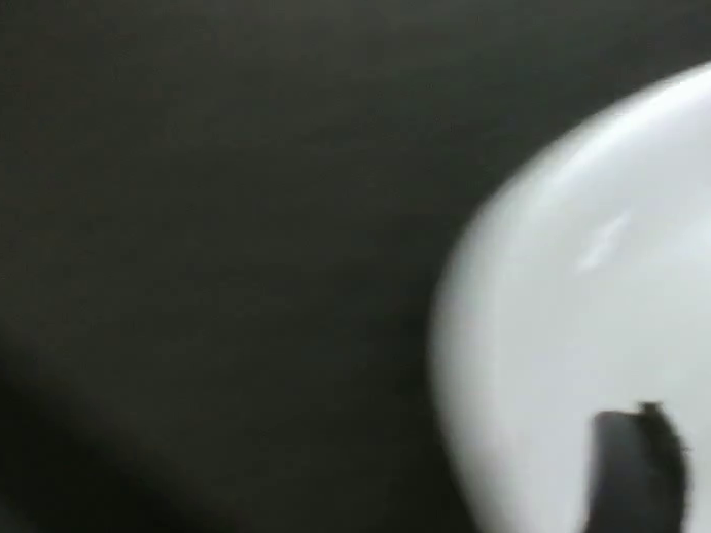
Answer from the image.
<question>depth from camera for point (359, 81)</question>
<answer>About 17.4 centimetres.</answer>
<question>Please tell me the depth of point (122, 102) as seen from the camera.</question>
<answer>It's roughly 17.3 centimetres from the lens.</answer>
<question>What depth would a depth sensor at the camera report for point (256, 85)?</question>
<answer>17.4 centimetres, roughly.</answer>
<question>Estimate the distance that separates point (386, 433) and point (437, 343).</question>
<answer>Somewhere around 2.1 centimetres.</answer>
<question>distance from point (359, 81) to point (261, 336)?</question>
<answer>The distance is about 5.2 centimetres.</answer>
